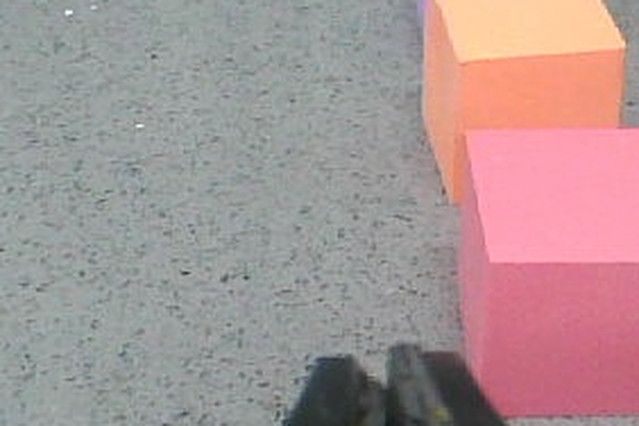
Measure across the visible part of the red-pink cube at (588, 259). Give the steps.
Actual size ≈ 8.3 cm
Endpoints: (587, 130), (591, 414)
Size in pixels = √((591 − 587)² + (414 − 130)²) = 284 px
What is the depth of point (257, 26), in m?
0.507
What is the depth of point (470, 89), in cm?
37.2
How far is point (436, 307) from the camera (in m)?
0.359
